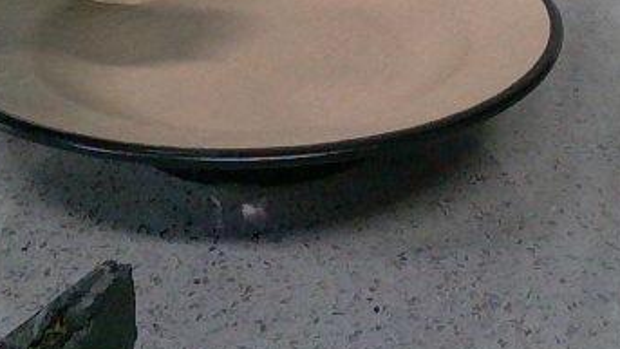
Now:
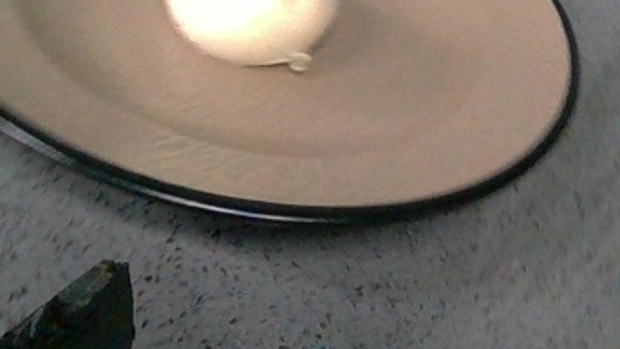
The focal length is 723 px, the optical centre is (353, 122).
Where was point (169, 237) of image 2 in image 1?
[210, 247]
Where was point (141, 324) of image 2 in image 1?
[196, 318]
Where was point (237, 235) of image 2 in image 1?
[275, 234]
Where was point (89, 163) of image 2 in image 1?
[114, 148]
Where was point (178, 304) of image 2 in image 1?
[228, 296]
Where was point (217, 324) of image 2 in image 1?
[269, 306]
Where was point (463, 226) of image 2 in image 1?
[494, 190]
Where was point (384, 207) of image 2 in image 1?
[391, 135]
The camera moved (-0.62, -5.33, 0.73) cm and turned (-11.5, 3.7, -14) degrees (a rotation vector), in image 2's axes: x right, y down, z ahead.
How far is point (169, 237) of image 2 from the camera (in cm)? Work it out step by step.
In image 1: (210, 247)
Lens distortion: small
Without the rotation = (210, 247) rotated by (11.5, -3.7, 14) degrees = (154, 59)
Shift in y = 59 - 237 = -178 px
Pixels from centre = 59 - 122 = -63 px
Depth = (focal length * move down - pixels from centre * move ahead) / shift = (723 * (-5.33) - (-63) * 0.73) / (-178) = (-3853.59 - (-45.99)) / (-178) = -3807.6 / (-178) = 21.4 cm
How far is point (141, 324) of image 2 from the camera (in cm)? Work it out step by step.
In image 1: (196, 318)
Lens distortion: small
Without the rotation = (196, 318) rotated by (11.5, -3.7, 14) degrees = (127, 123)
Shift in y = 123 - 324 = -201 px
Pixels from centre = 123 - 122 = 1 px
Depth = (focal length * move down - pixels from centre * move ahead) / shift = (723 * (-5.33) - 1 * 0.73) / (-201) = (-3853.59 - 0.73) / (-201) = -3854.32 / (-201) = 19.2 cm
